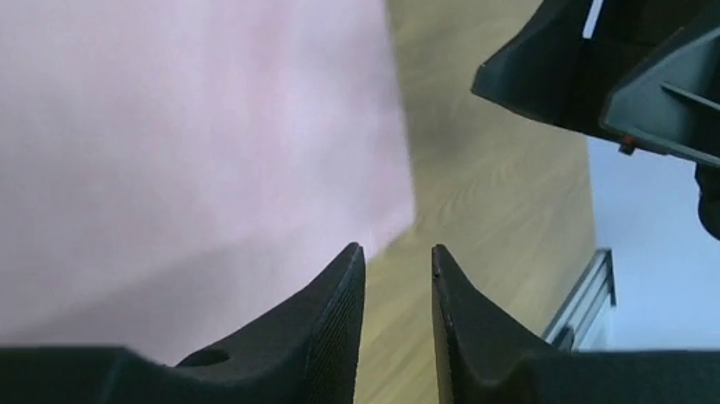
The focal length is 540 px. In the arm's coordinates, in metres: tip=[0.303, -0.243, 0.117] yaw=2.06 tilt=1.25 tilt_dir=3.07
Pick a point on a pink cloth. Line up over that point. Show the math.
Pink cloth: pixel (188, 124)
Where the gripper would land: (166, 246)
Offset right in the picture ≈ 0.007 m
Offset up in the picture ≈ 0.047 m
Picture right, in the arm's axes = (cos(yaw), sin(yaw)) = (cos(2.06), sin(2.06)) = (-0.470, 0.883)
Picture up, in the arm's axes = (-sin(yaw), cos(yaw)) = (-0.883, -0.470)
Move = offset right × picture right + offset up × picture up = 0.007 × (-0.470, 0.883) + 0.047 × (-0.883, -0.470) = (-0.045, -0.016) m
New position = tip + move = (0.303, -0.243) + (-0.045, -0.016) = (0.258, -0.259) m
Distance to move = √((-0.045)² + (-0.016)²) = 0.048 m
Lined up already (within 0.02 m)? 0.048 ≥ 0.02, so no
